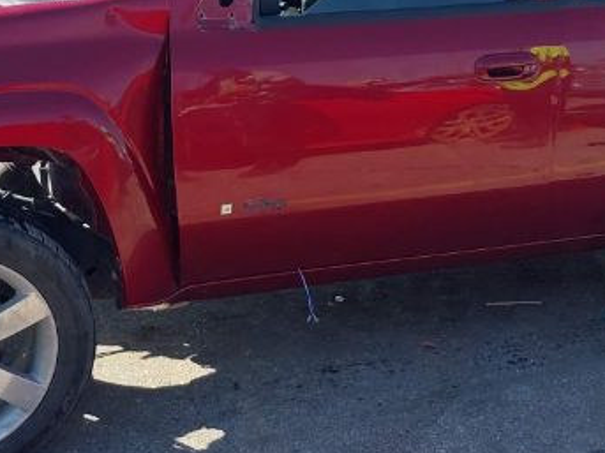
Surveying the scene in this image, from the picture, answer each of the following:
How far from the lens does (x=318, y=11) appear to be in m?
3.86

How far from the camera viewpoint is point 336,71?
3.81 meters

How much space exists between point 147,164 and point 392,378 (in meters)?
1.30

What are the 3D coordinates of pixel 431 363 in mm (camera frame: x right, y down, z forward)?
(474, 505, 4543)

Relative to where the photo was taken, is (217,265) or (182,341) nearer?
(217,265)

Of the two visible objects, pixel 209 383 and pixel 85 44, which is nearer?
pixel 85 44

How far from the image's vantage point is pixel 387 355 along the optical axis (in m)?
4.60

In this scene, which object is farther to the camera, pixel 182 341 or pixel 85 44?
pixel 182 341

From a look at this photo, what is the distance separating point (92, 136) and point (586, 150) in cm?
178

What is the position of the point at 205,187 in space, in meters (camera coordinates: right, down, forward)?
(-0.30, -0.12, 3.75)

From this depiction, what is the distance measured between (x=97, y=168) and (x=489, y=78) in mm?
1340

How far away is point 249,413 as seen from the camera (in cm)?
415

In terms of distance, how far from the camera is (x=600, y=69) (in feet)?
13.8

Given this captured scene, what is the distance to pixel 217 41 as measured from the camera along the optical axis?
12.1 ft

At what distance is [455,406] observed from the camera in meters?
4.24

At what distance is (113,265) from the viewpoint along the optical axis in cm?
387

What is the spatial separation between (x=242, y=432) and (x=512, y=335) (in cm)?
132

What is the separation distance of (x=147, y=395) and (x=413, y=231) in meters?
1.08

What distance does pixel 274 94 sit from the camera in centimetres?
374

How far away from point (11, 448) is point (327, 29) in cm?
161

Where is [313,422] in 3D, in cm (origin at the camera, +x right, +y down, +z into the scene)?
(3, 65, 409)
